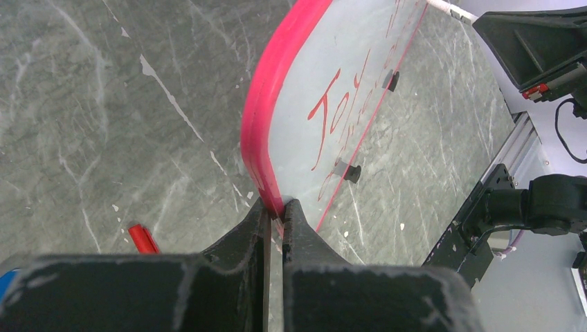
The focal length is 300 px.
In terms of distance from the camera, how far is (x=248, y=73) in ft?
1.115

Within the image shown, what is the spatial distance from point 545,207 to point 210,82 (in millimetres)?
503

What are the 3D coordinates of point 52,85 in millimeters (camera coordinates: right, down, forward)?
(-201, -69, 248)

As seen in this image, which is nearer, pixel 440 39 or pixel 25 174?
pixel 25 174

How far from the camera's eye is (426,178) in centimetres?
48.0

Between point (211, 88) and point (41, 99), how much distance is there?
0.473 feet

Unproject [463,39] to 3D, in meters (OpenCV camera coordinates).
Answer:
(0.336, -0.254, 0.582)

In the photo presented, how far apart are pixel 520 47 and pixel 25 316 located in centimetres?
37.9

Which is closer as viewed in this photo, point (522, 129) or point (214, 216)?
point (214, 216)

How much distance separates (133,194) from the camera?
0.271m

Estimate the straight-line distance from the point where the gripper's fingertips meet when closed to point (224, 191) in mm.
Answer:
177

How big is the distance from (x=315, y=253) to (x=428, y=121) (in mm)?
484

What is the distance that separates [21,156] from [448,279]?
30.8cm

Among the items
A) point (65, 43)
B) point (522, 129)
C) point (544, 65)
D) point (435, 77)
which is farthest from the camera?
point (522, 129)

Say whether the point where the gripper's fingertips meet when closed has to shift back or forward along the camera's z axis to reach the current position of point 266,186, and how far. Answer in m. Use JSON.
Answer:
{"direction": "back", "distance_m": 0.044}

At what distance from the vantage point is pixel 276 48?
7.5cm

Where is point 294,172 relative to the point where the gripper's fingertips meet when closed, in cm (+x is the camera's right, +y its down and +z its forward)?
(0.7, -1.5, -1.9)

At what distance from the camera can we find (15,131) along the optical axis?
9.19 inches

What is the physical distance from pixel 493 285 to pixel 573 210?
0.661 ft

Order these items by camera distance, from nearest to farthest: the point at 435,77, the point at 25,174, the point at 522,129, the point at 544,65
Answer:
the point at 25,174, the point at 544,65, the point at 435,77, the point at 522,129

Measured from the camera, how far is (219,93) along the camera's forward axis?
0.320m

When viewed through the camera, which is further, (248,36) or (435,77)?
(435,77)

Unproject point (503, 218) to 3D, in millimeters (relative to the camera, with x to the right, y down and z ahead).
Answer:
(361, 87, 506)

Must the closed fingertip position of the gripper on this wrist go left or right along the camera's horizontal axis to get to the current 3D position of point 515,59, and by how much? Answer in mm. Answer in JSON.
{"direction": "right", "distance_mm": 226}

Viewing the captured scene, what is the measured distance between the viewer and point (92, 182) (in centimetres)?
25.6

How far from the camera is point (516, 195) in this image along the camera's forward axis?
0.495 metres

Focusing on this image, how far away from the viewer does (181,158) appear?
0.969 ft
